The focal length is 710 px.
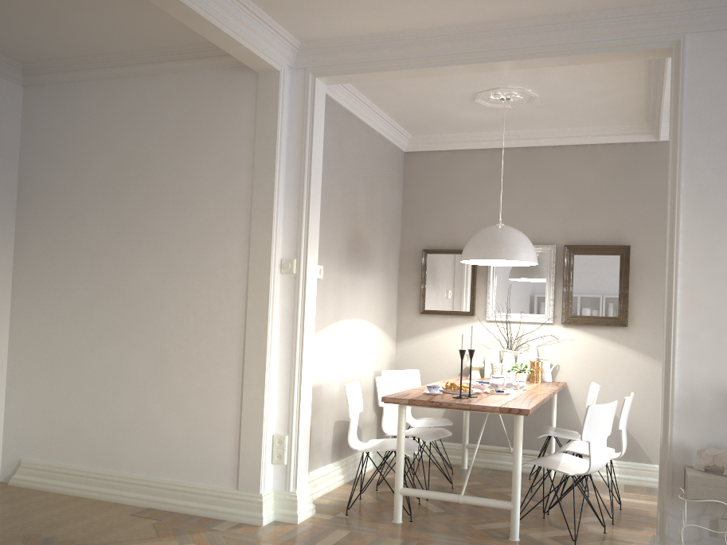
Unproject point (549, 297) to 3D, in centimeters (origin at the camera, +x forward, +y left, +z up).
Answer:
(567, -151, -20)

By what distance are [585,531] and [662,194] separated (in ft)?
8.92

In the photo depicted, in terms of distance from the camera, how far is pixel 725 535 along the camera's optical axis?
3.22 metres

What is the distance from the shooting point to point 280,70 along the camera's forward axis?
4.16 metres

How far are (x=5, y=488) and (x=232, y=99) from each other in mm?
2888

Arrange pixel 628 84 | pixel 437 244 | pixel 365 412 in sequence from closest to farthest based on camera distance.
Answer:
pixel 628 84
pixel 365 412
pixel 437 244

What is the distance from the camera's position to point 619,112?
17.0 feet

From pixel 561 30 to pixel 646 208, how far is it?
7.52 feet

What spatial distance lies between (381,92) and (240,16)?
5.07ft

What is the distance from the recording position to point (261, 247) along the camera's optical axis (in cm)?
412

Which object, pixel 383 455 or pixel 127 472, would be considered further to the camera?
pixel 383 455

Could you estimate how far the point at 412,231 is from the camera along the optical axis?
618cm

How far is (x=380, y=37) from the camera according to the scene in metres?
3.99

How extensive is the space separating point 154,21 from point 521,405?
2.95 meters

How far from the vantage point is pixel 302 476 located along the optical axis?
4144 millimetres

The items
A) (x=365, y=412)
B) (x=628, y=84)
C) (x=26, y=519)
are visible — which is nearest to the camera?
(x=26, y=519)

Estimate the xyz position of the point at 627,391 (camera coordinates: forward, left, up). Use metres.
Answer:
(5.43, -2.06, -0.92)

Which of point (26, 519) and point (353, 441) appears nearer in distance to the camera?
point (26, 519)

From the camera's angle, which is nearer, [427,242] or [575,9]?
[575,9]

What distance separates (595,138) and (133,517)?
4.32 m

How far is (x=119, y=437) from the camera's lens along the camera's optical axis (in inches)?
173

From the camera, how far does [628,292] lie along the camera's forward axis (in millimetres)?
5437

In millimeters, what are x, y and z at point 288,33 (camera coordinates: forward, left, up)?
(4028, 420, 1342)
